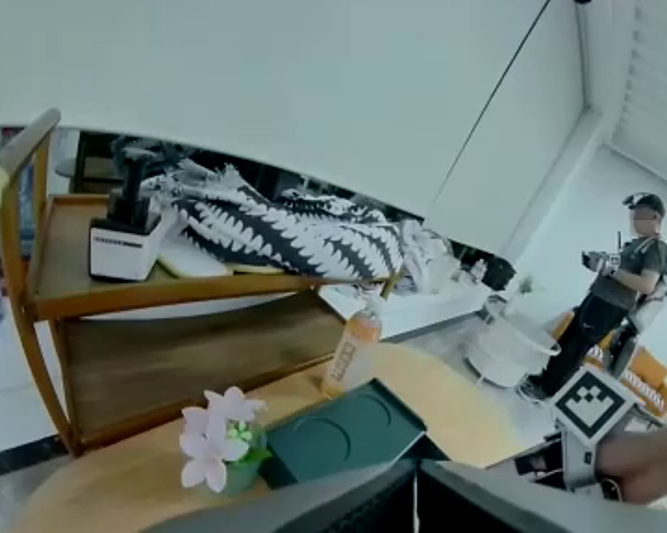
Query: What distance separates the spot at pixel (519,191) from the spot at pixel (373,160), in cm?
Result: 181.2 cm
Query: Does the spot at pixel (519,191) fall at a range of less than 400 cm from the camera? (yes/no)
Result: yes
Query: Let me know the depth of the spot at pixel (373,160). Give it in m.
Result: 1.083 m
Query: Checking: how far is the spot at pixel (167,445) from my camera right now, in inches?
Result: 13.6 in
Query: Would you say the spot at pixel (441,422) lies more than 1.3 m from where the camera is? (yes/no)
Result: no
